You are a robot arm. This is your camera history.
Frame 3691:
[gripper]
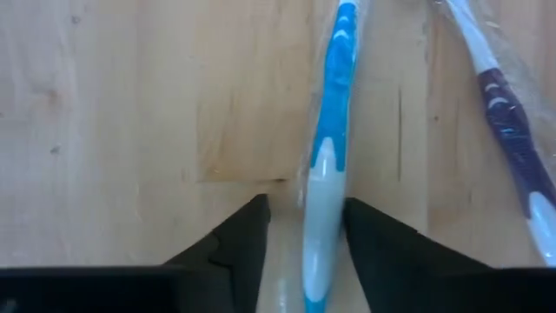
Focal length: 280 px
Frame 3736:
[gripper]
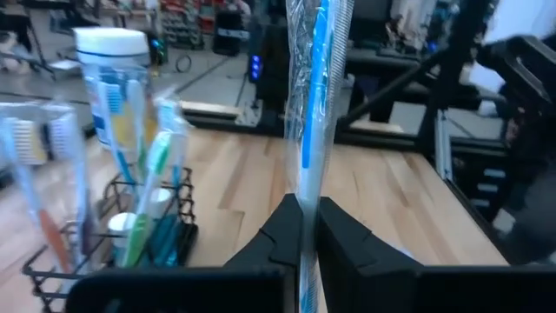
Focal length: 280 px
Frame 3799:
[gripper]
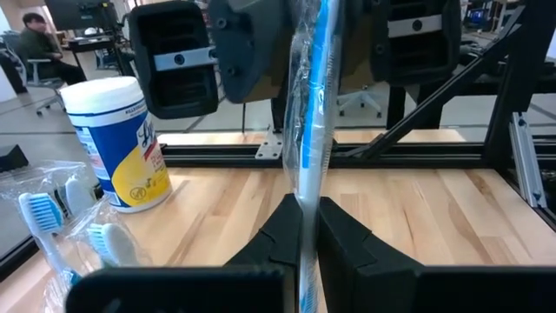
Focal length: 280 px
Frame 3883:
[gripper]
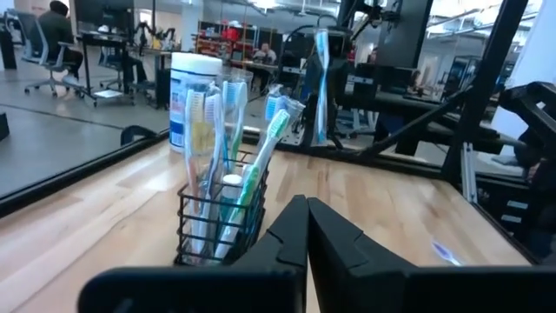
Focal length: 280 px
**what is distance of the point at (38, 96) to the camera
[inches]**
Around 141.2 inches.

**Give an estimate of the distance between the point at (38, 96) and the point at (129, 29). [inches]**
Around 57.1 inches.

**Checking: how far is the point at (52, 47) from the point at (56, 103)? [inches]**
Around 27.3 inches.

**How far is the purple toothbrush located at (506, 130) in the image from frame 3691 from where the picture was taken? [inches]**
Around 3.6 inches.

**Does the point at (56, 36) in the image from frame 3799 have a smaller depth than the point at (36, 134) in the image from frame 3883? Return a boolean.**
False

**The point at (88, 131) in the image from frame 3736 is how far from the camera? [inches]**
Around 22.8 inches.

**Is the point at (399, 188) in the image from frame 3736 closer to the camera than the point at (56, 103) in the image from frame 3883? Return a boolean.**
True

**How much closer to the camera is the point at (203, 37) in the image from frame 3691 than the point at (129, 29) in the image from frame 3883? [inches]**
140.9 inches.

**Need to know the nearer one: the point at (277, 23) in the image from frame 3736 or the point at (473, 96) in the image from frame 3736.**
The point at (277, 23) in the image from frame 3736.

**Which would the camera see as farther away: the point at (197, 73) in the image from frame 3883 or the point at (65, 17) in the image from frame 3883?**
The point at (65, 17) in the image from frame 3883.

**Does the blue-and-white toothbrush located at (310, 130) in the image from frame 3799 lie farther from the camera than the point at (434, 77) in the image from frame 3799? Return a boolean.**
False

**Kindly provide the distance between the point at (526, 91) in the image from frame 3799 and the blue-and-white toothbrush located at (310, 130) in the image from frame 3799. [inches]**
Around 20.3 inches.

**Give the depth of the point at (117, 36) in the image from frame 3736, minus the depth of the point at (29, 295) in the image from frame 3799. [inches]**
4.2 inches.

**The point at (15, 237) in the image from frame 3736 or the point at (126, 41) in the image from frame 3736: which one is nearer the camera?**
The point at (15, 237) in the image from frame 3736.

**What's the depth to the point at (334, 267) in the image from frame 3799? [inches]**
Around 2.9 inches.

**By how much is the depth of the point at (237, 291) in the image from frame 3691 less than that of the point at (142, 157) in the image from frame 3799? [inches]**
15.7 inches.

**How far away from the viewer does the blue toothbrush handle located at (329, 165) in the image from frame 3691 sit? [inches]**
Around 3.4 inches.

